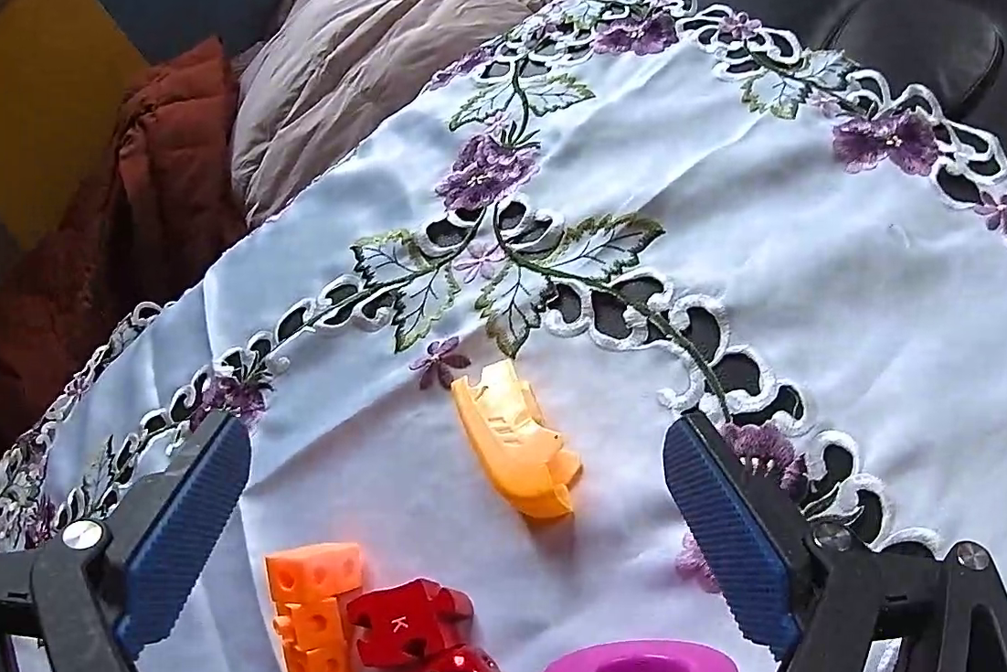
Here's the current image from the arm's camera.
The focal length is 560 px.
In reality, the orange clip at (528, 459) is 2.8 cm wide.
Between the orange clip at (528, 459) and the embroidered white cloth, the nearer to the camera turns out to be the orange clip.
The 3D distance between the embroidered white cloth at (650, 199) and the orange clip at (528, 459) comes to 14.4 cm.
